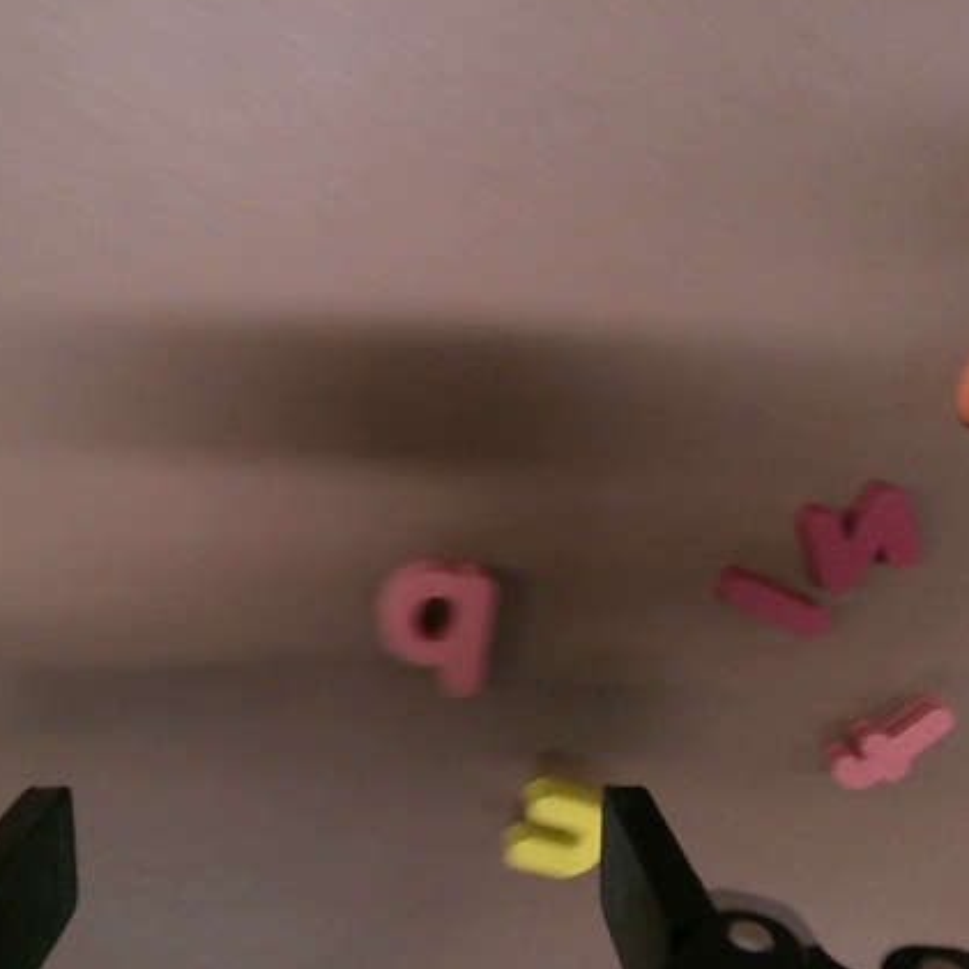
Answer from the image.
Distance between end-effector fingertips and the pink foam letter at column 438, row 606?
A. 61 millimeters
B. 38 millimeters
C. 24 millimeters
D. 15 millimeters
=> A
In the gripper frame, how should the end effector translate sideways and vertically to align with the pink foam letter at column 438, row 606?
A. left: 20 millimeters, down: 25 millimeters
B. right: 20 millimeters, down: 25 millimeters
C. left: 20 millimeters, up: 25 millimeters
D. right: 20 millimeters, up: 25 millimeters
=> D
